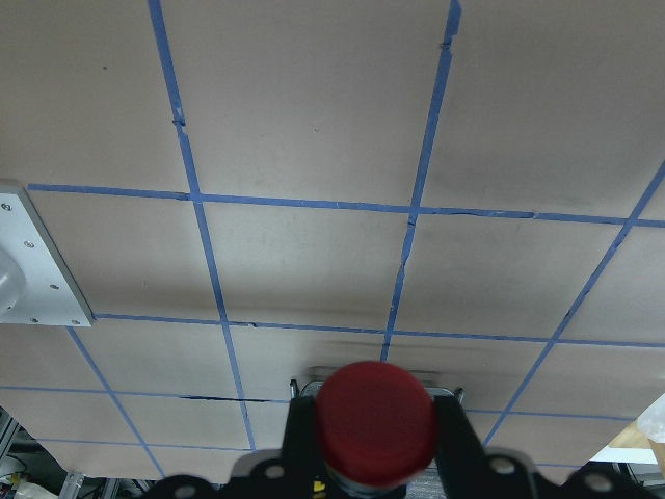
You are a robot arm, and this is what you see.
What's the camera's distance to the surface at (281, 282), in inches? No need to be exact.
Roughly 25 in.

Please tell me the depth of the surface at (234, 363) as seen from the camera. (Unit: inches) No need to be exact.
The camera is 31 in from the surface at (234, 363).

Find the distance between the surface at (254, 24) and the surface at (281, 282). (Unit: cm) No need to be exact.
About 33 cm, straight-line.

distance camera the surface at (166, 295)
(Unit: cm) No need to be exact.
It's roughly 66 cm from the lens.

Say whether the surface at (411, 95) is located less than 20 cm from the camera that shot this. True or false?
false

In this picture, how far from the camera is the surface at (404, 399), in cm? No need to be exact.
It's roughly 14 cm from the lens.

